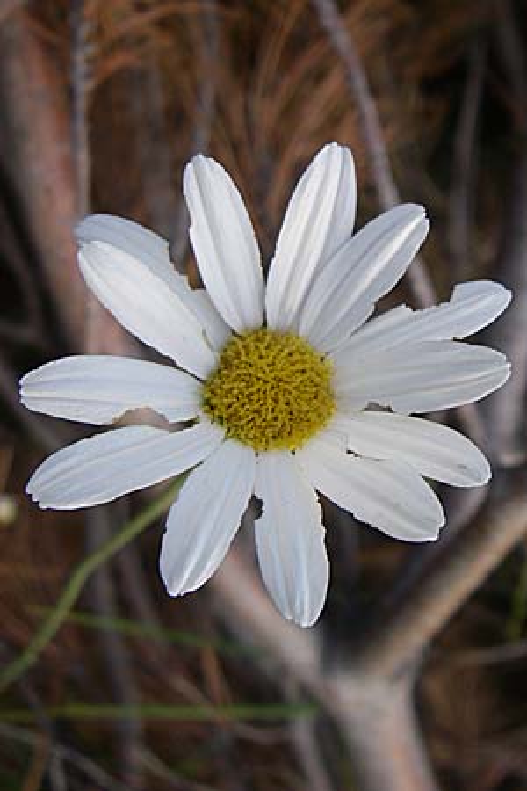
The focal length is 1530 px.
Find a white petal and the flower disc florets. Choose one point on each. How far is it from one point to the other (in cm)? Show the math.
White petal: at (118, 464), depth: about 14.4 cm
Flower disc florets: at (271, 391), depth: about 15.8 cm
Offset across the image: about 1.6 cm
Depth offset = 15.8 - 14.4 = 1.4 cm
Total distance = sqrt(offset across the image^2 + depth offset^2) = sqrt(1.6^2 + 1.4^2) = 2.1 cm
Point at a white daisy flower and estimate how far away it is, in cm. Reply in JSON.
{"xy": [271, 382], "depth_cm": 15.8}
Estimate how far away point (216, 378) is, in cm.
15.8
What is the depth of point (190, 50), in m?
0.231
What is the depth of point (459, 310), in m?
0.148
